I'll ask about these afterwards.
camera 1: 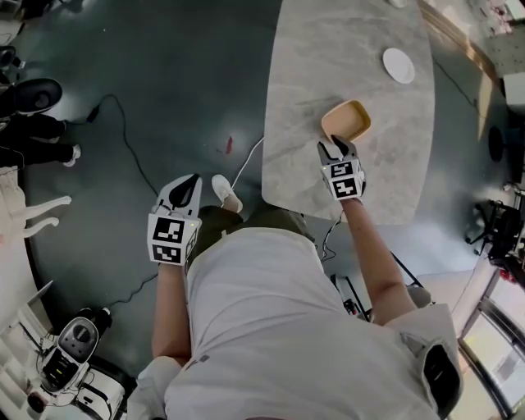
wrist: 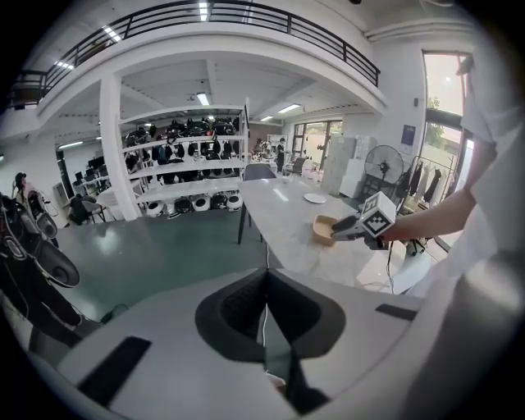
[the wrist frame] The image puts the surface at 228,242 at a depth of one hundred forty-four centimetres.
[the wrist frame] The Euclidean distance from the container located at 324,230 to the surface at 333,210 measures twenty-three centimetres.
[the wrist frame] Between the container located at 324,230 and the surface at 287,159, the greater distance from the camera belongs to the surface at 287,159.
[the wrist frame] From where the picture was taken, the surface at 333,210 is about seventy centimetres away.
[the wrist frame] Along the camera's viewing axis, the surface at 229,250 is one hundred thirty-four centimetres out.
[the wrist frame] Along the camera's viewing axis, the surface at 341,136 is two hundred eighty-one centimetres out.
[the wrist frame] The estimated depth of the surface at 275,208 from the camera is seventy-one centimetres.
